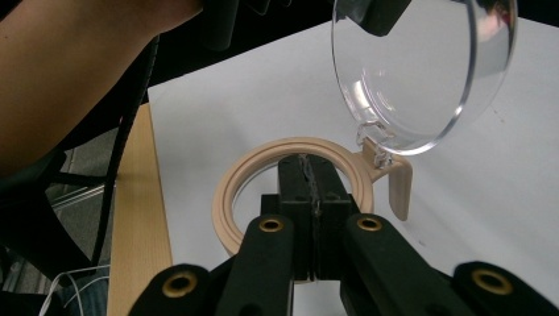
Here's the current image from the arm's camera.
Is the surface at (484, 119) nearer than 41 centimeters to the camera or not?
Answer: Yep.
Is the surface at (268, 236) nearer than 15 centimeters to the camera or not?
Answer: Yep.
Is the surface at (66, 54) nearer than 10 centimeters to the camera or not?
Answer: Nope.
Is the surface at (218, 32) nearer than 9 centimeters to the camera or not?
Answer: Nope.
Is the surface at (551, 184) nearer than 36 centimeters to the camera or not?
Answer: Yep.
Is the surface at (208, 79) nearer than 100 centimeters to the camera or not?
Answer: Yep.
